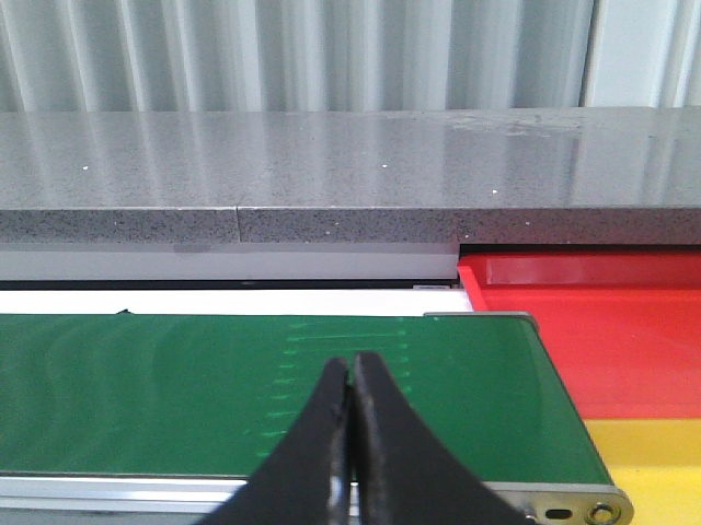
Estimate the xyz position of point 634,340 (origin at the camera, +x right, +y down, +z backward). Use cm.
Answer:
(23.7, 7.6, -45.6)

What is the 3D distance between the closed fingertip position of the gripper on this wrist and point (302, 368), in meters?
0.21

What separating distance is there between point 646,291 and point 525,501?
370 millimetres

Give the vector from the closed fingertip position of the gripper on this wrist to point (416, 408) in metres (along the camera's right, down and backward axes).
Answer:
(0.033, 0.054, -0.174)

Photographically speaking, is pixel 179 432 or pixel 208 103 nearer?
pixel 179 432

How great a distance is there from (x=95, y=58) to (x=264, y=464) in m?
1.08

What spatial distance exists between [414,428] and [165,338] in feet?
1.01

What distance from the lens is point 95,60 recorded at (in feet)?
3.21

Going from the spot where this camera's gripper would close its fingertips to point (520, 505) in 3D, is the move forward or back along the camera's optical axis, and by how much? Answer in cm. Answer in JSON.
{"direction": "forward", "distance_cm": 12.4}

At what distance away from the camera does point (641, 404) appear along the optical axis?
1.253 feet

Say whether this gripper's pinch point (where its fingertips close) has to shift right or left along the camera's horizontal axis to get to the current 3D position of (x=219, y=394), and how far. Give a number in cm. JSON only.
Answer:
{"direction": "left", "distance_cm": 7.7}

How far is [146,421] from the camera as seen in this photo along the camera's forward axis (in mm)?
286

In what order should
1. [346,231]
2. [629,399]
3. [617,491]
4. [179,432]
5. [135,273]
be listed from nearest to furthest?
[617,491], [179,432], [629,399], [346,231], [135,273]

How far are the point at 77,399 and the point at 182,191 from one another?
0.32 m

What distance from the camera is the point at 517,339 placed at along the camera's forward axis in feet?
1.15

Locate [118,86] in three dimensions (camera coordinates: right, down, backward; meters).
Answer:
(-0.434, -0.304, -0.999)

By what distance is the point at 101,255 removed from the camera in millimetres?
574

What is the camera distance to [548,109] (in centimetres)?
102.9

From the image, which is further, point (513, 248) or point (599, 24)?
point (599, 24)

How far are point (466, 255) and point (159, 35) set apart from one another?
729 millimetres

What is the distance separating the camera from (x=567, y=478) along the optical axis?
9.70 inches

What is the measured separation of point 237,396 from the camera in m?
0.30

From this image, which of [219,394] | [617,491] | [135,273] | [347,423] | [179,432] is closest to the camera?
[347,423]

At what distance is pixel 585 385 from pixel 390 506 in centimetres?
38.5

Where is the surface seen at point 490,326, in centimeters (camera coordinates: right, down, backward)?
(9.3, 5.1, -36.5)

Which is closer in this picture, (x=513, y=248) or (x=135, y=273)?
(x=513, y=248)

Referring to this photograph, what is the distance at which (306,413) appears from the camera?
8.8 centimetres
